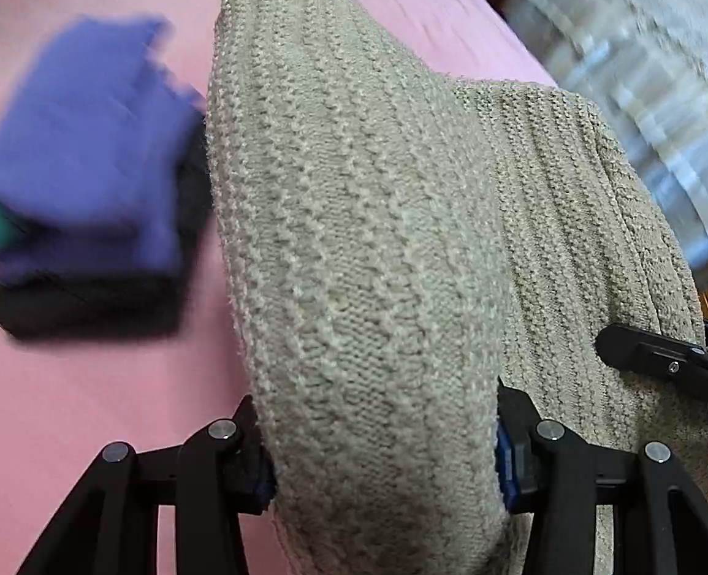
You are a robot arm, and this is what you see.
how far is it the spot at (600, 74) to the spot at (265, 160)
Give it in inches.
roughly 58.2 in
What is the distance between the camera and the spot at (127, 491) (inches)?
Roughly 2.3 in.
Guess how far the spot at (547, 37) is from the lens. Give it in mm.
Its depth is about 1187 mm.
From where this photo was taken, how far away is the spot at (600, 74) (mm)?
That's 985 mm.
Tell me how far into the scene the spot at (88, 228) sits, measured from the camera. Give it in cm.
Depth: 22.5 cm.
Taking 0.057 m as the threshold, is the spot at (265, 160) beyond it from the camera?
yes
